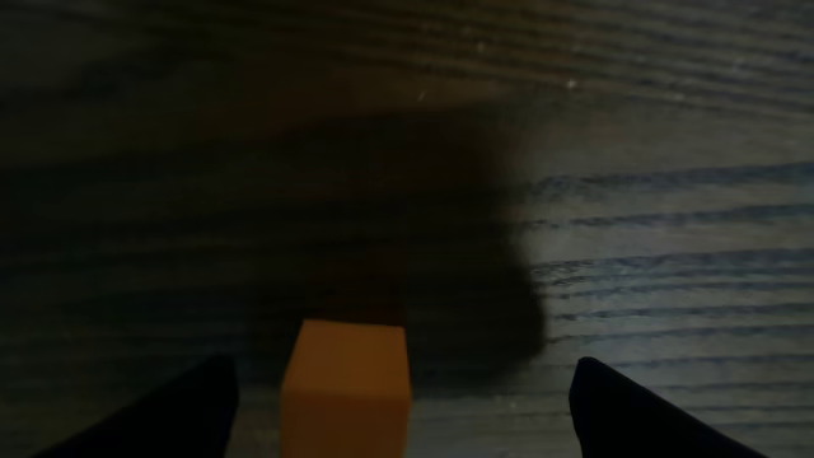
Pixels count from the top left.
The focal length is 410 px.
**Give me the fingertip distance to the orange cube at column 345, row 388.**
It's 0.9 inches.

